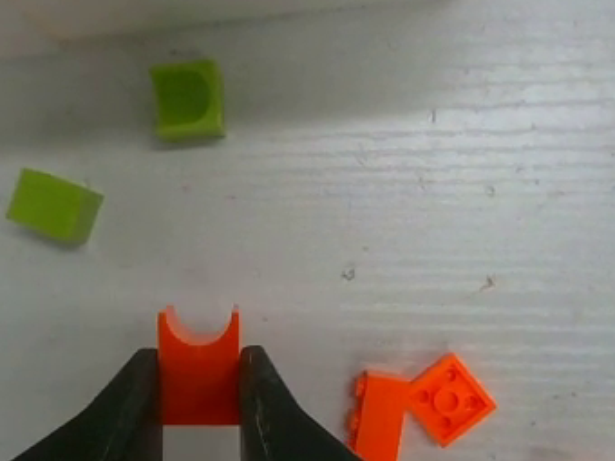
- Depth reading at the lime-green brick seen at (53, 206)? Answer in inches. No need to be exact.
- Roughly 6 inches from the viewpoint.
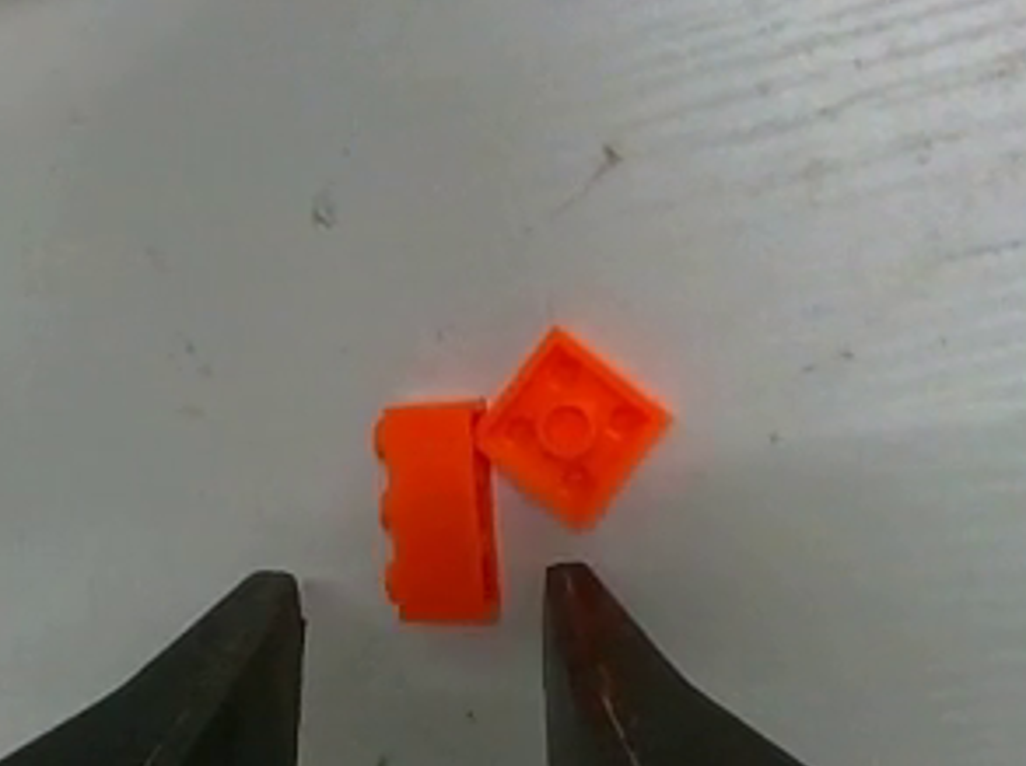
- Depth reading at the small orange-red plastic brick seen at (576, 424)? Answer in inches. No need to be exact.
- Roughly 6 inches from the viewpoint.
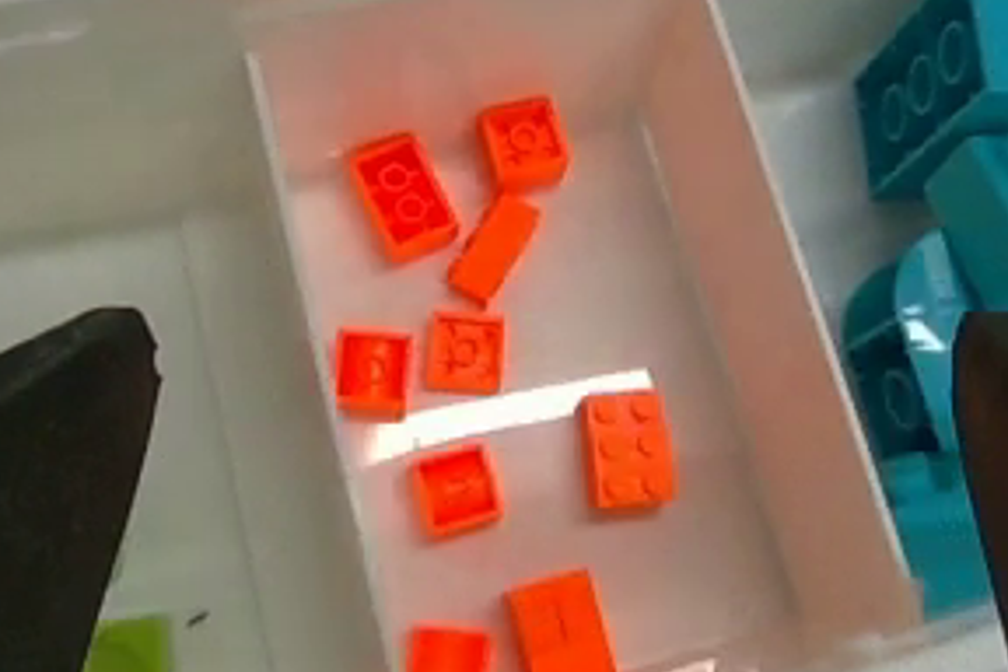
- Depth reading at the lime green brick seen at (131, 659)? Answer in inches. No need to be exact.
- Roughly 10 inches from the viewpoint.
